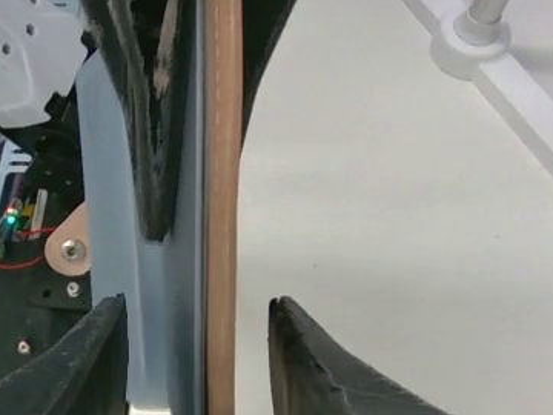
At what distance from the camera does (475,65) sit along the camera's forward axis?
54.7cm

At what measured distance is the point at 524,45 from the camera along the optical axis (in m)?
0.579

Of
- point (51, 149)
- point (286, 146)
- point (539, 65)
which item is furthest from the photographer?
point (539, 65)

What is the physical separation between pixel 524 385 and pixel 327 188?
0.192 metres

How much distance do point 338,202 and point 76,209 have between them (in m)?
0.196

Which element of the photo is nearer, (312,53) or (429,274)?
(429,274)

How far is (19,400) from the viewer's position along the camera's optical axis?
0.084m

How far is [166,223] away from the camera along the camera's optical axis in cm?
13.5

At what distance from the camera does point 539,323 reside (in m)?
0.475

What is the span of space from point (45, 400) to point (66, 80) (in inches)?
12.26

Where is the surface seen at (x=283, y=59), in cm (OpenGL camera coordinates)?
(0.4, 12.4, -56.7)

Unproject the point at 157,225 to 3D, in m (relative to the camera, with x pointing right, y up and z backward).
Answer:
(-0.025, -0.004, -0.135)

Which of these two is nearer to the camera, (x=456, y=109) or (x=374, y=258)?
(x=374, y=258)

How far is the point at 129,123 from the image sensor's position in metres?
0.130

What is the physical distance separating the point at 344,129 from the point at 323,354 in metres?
0.441

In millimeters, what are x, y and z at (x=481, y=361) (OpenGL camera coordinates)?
(137, -105, -461)

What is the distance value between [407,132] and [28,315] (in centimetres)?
32.1

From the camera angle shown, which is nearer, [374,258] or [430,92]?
[374,258]

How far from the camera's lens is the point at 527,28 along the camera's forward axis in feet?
1.927

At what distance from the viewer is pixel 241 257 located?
488 mm

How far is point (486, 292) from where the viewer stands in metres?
0.483

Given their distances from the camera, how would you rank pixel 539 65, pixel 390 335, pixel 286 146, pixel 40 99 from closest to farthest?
pixel 40 99
pixel 390 335
pixel 286 146
pixel 539 65

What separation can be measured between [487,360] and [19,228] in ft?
1.135
